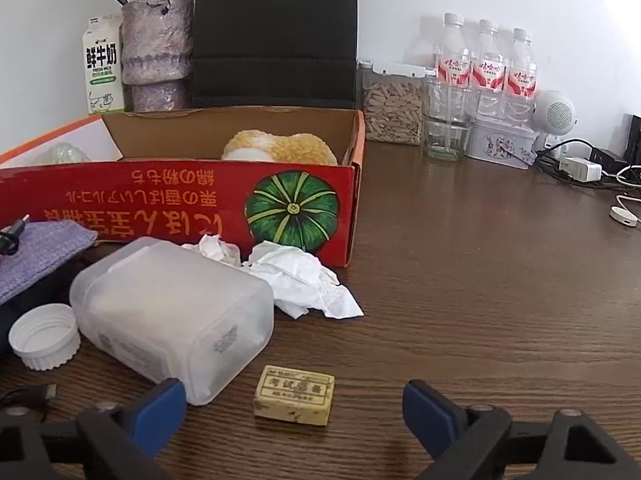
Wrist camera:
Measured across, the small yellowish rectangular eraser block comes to 3.2 centimetres.
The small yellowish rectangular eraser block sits 16.6 centimetres from the camera.
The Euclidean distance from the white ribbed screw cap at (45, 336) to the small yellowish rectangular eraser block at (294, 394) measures 13.4 centimetres.
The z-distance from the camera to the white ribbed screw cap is 18.6 centimetres.
